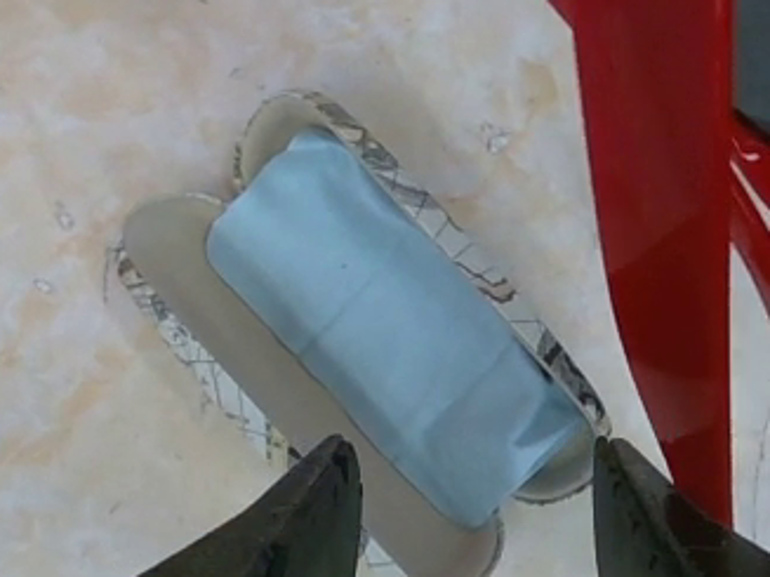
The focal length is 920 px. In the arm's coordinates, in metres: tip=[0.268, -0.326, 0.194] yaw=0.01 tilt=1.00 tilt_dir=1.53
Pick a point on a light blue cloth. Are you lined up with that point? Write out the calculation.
Light blue cloth: at (314, 248)
Where the gripper would land if lowered vertically: (444, 462)
Gap right in the image ≈ -0.044 m
Gap up in the image ≈ 0.071 m
Image right, in the arm's axes = (cos(yaw), sin(yaw)) = (cos(0.01), sin(0.01)) = (1.000, 0.010)
Image up, in the arm's axes = (-sin(yaw), cos(yaw)) = (-0.010, 1.000)
Move = gap right · image right + gap up · image up = -0.044 · (1.000, 0.010) + 0.071 · (-0.010, 1.000) = (-0.045, 0.071) m
Target = tip + move = (0.268, -0.326) + (-0.045, 0.071) = (0.223, -0.255) m
Length of the move = √((-0.045)² + 0.071²) = 0.084 m
Lined up (within 0.02 m)? 0.084 ≥ 0.02, so no
